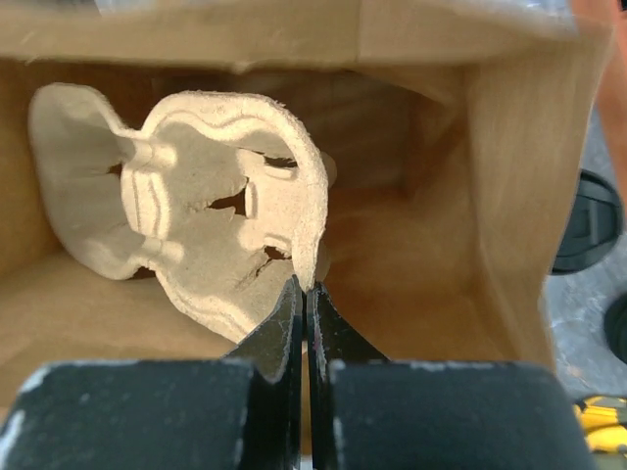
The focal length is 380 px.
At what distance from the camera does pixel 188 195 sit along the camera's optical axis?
18.4cm

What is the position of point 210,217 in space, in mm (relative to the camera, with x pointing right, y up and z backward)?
(-52, 9, -195)

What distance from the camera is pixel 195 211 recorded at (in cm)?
18.9

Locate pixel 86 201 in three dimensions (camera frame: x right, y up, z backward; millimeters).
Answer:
(-130, 20, -220)

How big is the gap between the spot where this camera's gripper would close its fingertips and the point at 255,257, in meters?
0.051

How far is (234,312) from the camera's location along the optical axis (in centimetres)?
16.8

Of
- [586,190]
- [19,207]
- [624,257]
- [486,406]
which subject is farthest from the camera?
[624,257]

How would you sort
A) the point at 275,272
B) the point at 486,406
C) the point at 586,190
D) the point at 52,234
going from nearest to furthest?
the point at 486,406 < the point at 275,272 < the point at 52,234 < the point at 586,190

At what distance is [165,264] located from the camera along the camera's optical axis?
0.191 metres

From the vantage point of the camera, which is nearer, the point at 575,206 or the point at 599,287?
the point at 575,206

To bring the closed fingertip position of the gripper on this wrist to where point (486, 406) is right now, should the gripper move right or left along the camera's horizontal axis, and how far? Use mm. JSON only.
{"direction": "right", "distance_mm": 17}

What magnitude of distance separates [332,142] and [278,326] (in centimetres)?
26.5

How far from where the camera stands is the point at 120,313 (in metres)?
0.195

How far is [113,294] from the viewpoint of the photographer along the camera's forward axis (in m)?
0.208

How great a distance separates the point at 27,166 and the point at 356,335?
0.206 m

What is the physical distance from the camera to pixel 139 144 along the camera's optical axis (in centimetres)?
17.4

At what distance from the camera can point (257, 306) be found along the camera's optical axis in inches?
6.59

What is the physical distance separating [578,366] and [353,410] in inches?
19.80

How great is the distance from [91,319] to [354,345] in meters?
0.158

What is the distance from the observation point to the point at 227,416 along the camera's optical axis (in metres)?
0.032

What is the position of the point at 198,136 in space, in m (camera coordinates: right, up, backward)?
(-0.050, 0.044, -0.169)

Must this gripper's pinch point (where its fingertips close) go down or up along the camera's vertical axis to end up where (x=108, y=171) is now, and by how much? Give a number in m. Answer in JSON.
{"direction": "up", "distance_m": 0.058}

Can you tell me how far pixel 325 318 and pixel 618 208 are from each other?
0.966 feet

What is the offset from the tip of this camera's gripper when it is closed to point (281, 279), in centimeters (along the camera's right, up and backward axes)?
(-1.2, 0.1, -2.8)

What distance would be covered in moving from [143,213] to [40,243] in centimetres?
8.6

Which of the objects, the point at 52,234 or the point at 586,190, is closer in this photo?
the point at 52,234
